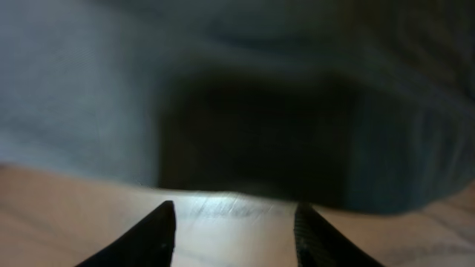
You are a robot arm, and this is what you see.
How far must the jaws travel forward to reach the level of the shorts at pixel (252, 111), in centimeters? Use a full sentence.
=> The along-axis distance from the fingertips to the shorts at pixel (252, 111) works out to 3.4 cm.
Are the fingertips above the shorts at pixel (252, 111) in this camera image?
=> No.
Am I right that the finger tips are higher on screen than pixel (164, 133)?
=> No.
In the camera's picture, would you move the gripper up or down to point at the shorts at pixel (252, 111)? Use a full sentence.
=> Going by the hand-eye camera, the hand must shift toward the shorts at pixel (252, 111) up.
